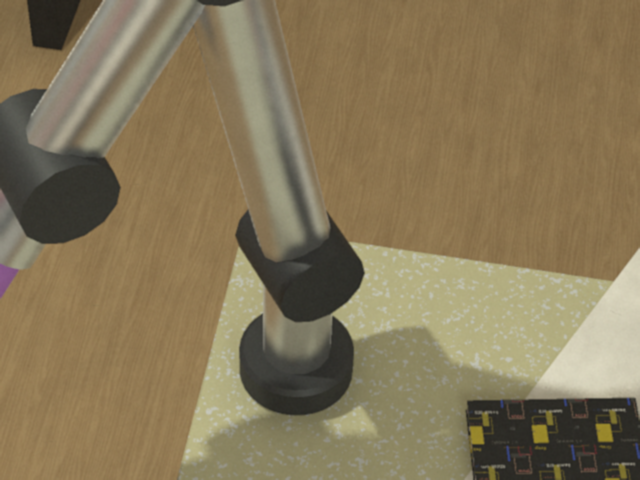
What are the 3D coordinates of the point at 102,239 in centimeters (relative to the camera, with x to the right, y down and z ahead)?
(-29.9, -0.1, 251.3)

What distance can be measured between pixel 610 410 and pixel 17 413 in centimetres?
100.9

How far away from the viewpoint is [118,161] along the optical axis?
260.8 cm

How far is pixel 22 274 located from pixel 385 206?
51.2cm

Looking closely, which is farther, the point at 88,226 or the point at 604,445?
the point at 604,445

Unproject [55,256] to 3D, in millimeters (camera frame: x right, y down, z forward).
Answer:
(-361, 23, 2492)

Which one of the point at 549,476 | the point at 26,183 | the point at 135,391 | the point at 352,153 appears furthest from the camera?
the point at 352,153

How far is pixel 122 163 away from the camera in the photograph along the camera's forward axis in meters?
2.606

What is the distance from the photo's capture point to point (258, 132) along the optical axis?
4.201ft

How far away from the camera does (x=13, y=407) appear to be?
2329mm

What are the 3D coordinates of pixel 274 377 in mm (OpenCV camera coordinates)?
(-38, 115, 1527)

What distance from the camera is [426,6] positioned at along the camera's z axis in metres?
2.836

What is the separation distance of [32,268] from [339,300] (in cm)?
110.1

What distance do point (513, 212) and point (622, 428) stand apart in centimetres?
105.8

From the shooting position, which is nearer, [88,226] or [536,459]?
[88,226]

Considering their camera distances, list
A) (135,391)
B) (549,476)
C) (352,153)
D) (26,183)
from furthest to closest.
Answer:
1. (352,153)
2. (135,391)
3. (549,476)
4. (26,183)

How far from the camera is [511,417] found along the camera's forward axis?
5.023ft

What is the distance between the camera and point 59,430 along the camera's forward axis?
2.308 m

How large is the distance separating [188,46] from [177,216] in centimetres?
34.0

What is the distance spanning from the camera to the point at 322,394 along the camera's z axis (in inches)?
60.06

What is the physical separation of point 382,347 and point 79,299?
93.1 centimetres

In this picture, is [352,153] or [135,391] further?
[352,153]

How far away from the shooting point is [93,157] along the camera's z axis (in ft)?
4.071
